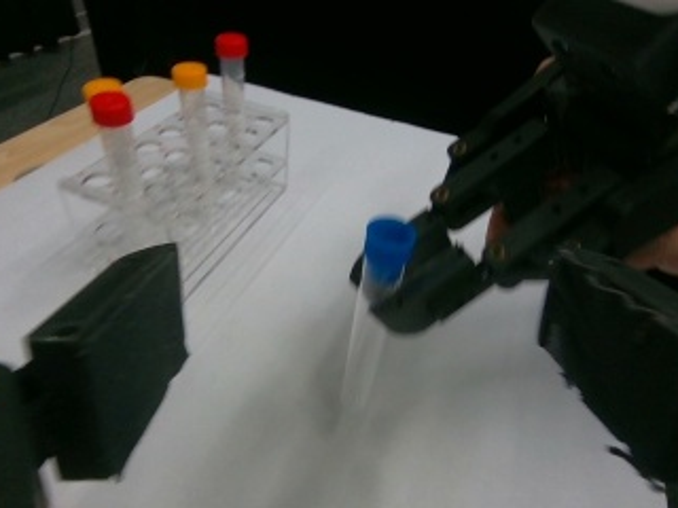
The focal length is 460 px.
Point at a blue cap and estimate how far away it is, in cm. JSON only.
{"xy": [390, 242], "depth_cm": 15.1}
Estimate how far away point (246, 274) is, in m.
0.33
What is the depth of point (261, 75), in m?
1.23
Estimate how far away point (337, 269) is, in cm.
33.8
